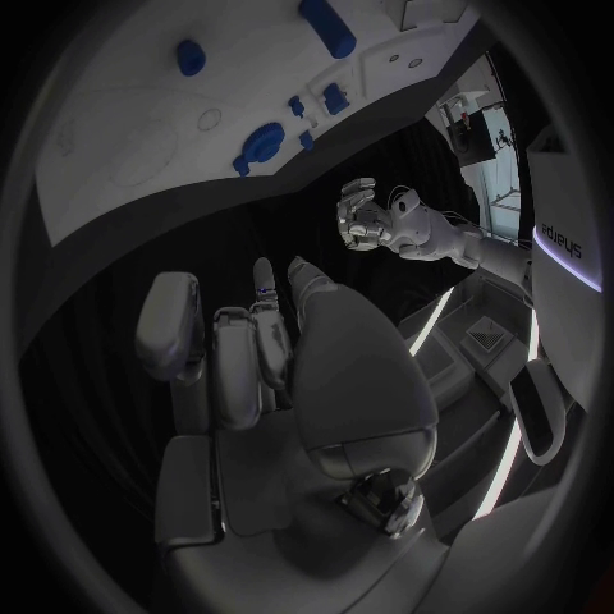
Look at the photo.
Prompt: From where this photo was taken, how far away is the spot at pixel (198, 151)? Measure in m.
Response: 0.137 meters

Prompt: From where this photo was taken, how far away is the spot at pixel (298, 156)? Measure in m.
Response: 0.351 meters

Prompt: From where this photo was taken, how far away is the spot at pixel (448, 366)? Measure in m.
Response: 1.778 meters

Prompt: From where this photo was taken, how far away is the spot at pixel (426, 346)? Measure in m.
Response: 2.080 meters

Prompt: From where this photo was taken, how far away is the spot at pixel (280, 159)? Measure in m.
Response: 0.307 meters

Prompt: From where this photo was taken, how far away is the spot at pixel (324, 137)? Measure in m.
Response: 0.309 meters

